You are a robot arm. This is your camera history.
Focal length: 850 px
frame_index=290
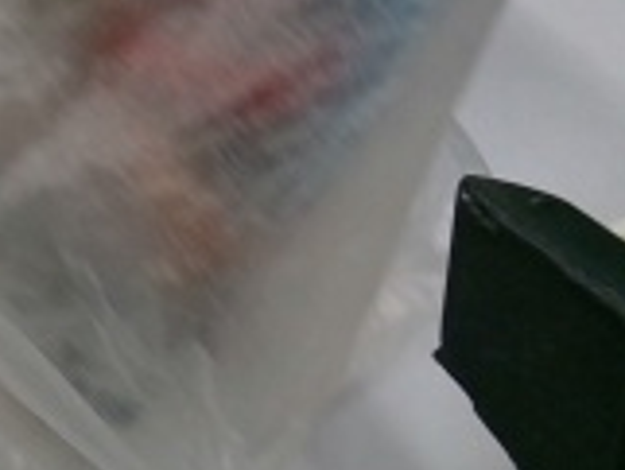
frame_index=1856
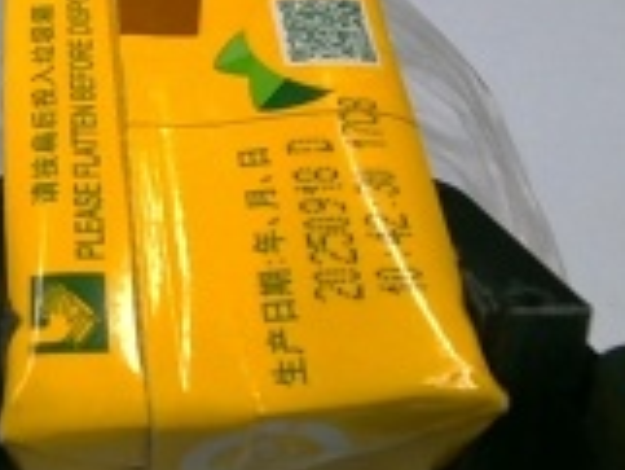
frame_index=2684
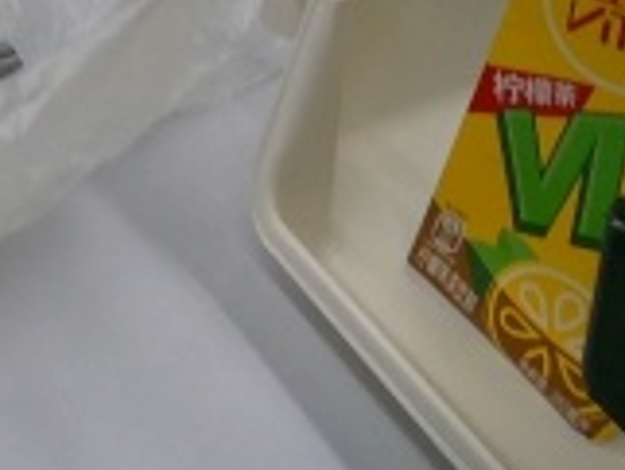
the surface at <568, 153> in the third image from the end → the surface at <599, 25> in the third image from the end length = 0.086 m
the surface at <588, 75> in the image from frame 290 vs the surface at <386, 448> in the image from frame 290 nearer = the surface at <386, 448> in the image from frame 290
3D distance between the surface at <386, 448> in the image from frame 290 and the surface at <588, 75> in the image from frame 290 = 0.191 m
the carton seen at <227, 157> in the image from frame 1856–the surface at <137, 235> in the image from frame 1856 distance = 0.011 m
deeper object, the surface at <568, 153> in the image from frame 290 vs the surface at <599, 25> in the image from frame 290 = the surface at <599, 25> in the image from frame 290
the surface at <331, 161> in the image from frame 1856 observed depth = 0.078 m
